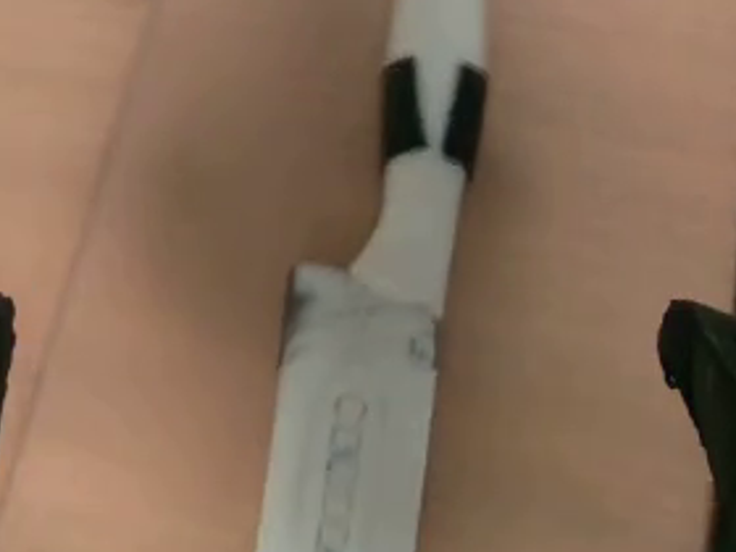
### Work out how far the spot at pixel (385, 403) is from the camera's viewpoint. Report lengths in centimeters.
Depth: 25.6 centimeters.

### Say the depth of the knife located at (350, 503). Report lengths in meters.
0.247 meters or so.

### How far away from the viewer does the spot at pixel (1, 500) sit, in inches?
I'd estimate 9.8 inches.

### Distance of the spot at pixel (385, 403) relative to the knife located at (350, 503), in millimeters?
I'd say 31 millimeters.

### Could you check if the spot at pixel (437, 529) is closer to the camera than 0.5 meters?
yep

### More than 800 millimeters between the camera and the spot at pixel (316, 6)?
nope

